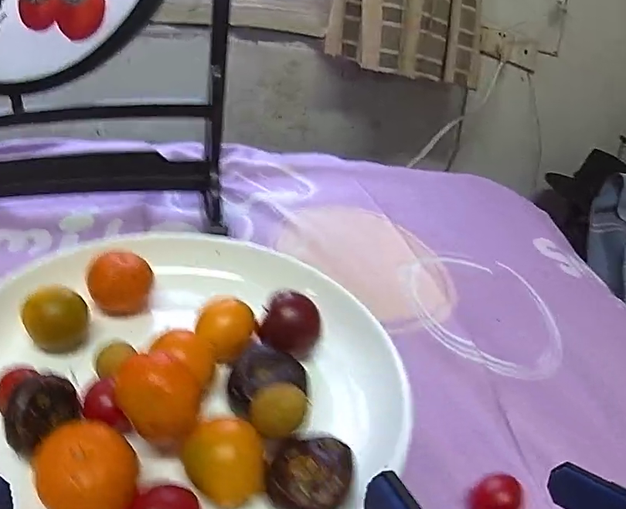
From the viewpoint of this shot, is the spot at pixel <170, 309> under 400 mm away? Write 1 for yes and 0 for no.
1
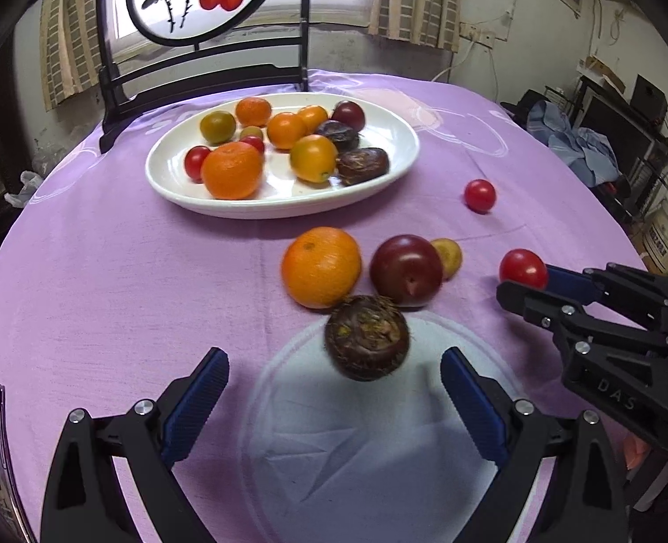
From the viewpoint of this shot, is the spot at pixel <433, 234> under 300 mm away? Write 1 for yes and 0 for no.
1
